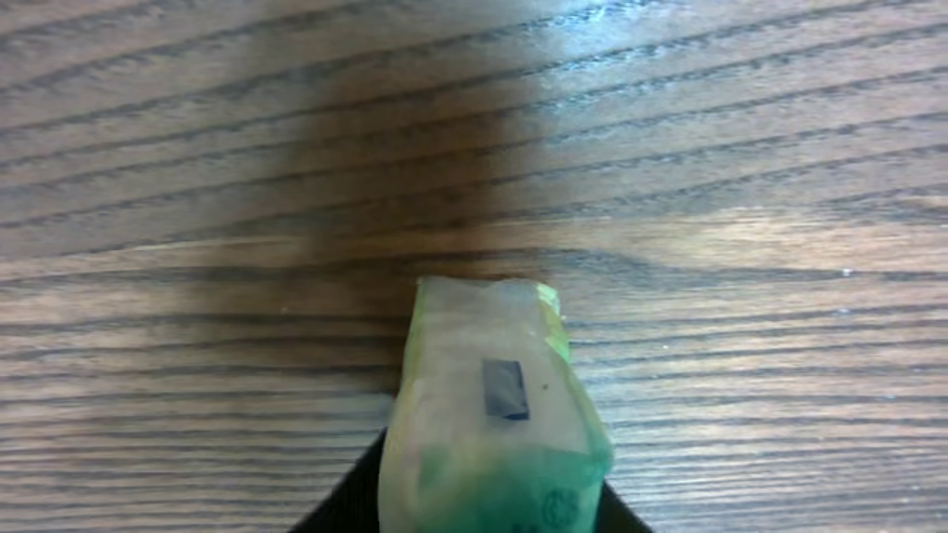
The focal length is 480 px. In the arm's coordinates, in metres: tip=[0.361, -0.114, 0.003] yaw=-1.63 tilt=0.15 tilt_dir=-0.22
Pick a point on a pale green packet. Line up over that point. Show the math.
Pale green packet: pixel (496, 415)
Where the gripper would land: (469, 406)
Error right in the image ≈ 0.003 m
Error up in the image ≈ 0.025 m
Image right, in the arm's axes = (cos(yaw), sin(yaw)) = (cos(-1.63), sin(-1.63)) = (-0.059, -0.998)
Image up, in the arm's axes = (-sin(yaw), cos(yaw)) = (0.998, -0.059)
Move = error right × image right + error up × image up = 0.003 × (-0.059, -0.998) + 0.025 × (0.998, -0.059) = (0.025, -0.004) m
New position = tip + move = (0.361, -0.114) + (0.025, -0.004) = (0.386, -0.118) m
Length of the move = √(0.025² + (-0.004)²) = 0.025 m
Lined up before moving (within 0.02 m)? 0.025 ≥ 0.02, so no
